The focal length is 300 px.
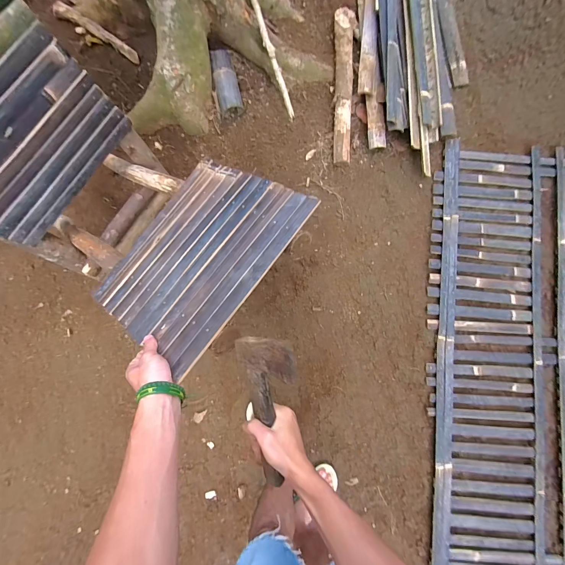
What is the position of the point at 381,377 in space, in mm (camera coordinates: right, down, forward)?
(359, 345, 1076)

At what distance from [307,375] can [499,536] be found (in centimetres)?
80.2

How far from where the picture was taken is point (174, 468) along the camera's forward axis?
1.206ft

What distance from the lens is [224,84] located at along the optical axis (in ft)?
3.798

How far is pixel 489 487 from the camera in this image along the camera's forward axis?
3.312ft

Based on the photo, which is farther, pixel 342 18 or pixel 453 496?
pixel 342 18

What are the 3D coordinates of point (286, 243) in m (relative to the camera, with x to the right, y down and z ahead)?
(0.008, -0.070, 0.532)

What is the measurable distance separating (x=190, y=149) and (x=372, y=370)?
3.674 feet

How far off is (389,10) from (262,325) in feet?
4.096

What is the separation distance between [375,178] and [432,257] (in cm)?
37.3

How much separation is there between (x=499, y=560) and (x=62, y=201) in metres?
1.690

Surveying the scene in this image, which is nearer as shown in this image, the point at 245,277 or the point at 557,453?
the point at 245,277

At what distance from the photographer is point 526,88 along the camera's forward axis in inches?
46.74

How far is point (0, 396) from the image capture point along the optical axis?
1.071m

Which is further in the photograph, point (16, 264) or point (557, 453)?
point (16, 264)

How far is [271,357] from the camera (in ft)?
1.432

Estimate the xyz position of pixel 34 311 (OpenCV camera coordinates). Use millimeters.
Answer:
(-925, 108, 1109)

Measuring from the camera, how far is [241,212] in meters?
0.602

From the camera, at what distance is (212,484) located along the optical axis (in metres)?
1.057

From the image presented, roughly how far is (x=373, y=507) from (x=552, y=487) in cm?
59.4

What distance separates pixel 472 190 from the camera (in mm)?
1121

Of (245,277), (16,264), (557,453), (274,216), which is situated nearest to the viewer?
(245,277)

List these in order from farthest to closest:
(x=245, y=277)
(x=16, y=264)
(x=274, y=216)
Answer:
1. (x=16, y=264)
2. (x=274, y=216)
3. (x=245, y=277)
